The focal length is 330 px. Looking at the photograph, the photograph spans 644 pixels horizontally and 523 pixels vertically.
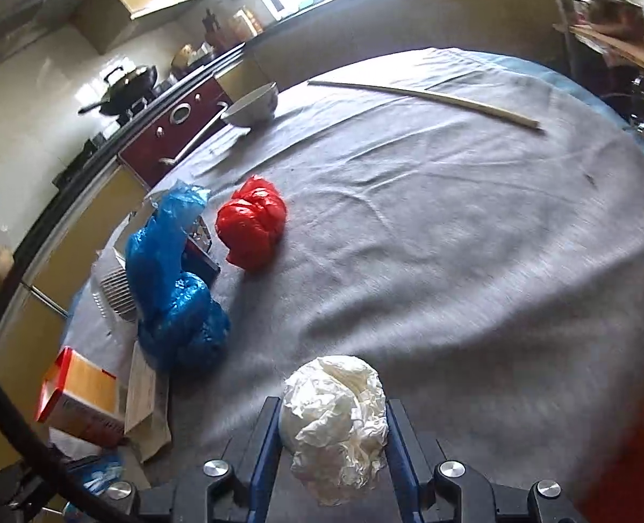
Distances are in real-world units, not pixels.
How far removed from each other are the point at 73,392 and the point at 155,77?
4.547 ft

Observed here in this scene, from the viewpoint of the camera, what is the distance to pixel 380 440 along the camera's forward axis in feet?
0.296

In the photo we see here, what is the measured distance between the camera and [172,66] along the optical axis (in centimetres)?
157.2

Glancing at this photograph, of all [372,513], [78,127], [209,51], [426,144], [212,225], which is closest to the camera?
[372,513]

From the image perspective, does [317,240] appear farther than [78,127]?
No

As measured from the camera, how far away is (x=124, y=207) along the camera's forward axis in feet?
2.515

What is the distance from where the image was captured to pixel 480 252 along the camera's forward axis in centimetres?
17.9

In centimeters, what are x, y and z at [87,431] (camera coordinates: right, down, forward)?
(-19.5, 12.8, 19.3)

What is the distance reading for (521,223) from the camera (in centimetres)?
17.8

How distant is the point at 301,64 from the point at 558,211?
1.535 m

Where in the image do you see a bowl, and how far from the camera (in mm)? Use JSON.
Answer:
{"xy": [251, 103], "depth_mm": 518}

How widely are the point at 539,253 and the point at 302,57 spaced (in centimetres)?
155.0

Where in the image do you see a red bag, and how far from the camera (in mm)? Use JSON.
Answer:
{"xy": [251, 228], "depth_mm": 246}

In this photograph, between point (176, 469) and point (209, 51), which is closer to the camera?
point (176, 469)

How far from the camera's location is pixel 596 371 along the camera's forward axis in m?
0.101

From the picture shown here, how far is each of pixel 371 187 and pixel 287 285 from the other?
0.109 metres

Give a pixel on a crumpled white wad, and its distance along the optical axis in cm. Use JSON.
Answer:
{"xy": [335, 423], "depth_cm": 9.0}

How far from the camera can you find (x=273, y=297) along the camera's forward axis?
237 millimetres

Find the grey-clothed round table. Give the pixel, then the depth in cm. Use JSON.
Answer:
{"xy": [459, 236], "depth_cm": 19.4}

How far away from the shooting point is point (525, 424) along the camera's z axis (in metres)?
0.106

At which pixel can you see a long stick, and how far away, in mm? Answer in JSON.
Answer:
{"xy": [474, 107], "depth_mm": 291}

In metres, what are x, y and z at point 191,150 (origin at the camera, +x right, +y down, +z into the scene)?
(-0.418, -0.375, 0.980)

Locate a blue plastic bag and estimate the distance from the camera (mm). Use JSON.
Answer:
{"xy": [173, 311], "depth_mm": 198}
